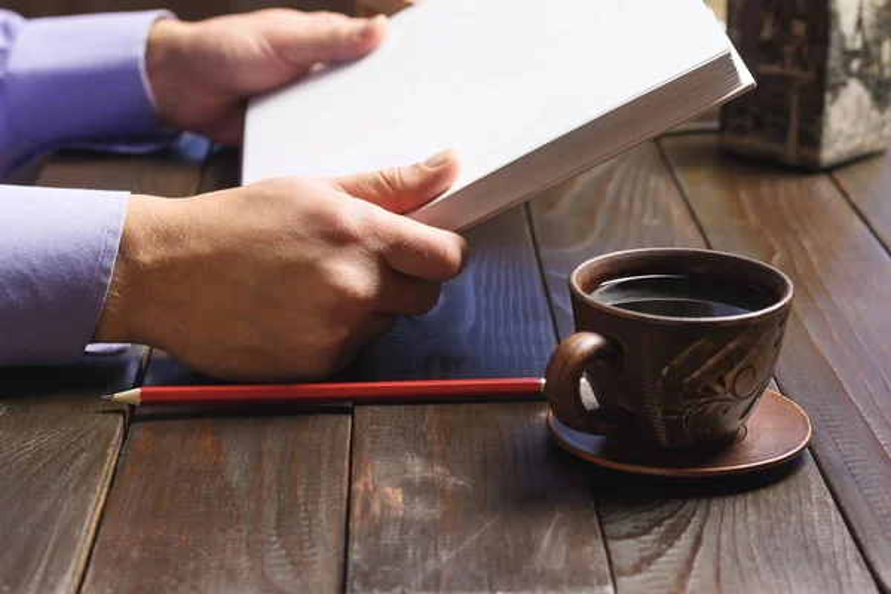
Determine whether the brown clay mug @ (670, 346) is narrower than 20 cm. True or false?
Answer: true
What size is the mug rim along its longest edge? (Unit: cm)
Answer: 7.9 cm
Find the true width of the red pencil. (Unit: cm)
Answer: 0.7 cm
Measure longest side of the clay saucer @ (738, 458). (Unit: cm)
Answer: 8.7 cm
Work out how far the clay saucer @ (738, 458) is from the mug rim @ (682, 251). (Unit: cm)
Answer: 8.3 cm
What's the camera's distance to the brown clay mug @ (670, 346)? (Unit: cm)
Answer: 65.7 cm
